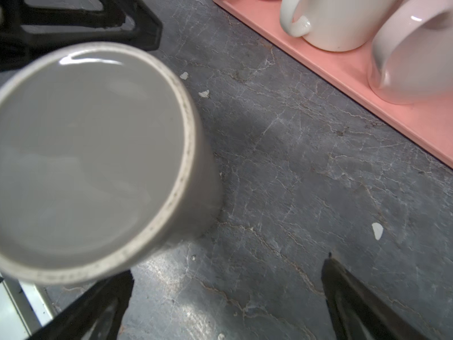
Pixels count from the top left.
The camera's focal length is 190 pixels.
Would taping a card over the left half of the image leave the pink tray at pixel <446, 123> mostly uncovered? yes
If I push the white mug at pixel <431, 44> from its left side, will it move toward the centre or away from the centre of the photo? away from the centre
